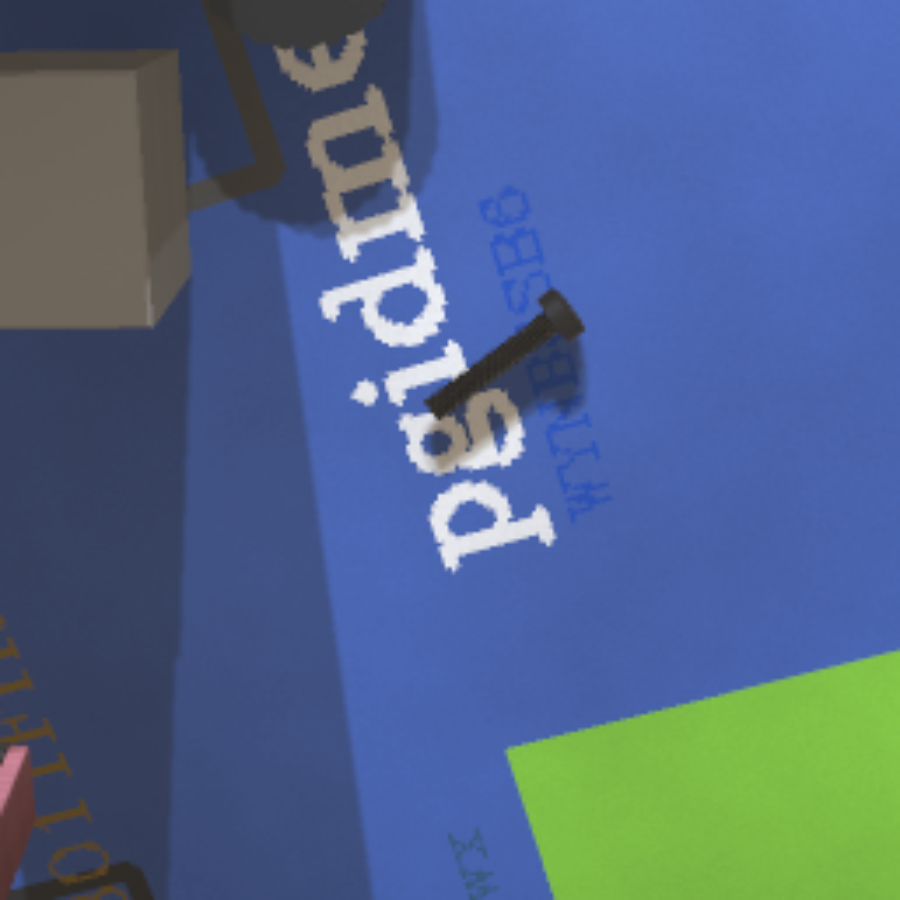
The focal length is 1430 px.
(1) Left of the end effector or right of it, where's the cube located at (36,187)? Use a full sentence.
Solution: Relative to my fingers, the cube located at (36,187) is on my left.
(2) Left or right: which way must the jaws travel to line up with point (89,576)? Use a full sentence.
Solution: In the photo, point (89,576) is found to the left of the gripper.
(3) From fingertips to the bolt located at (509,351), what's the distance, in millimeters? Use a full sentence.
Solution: The gap from the gripper tips to the bolt located at (509,351) is around 95 mm.
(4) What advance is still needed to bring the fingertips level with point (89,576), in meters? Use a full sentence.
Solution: The approach-axis offset between the TCP and point (89,576) is 0.101 m.
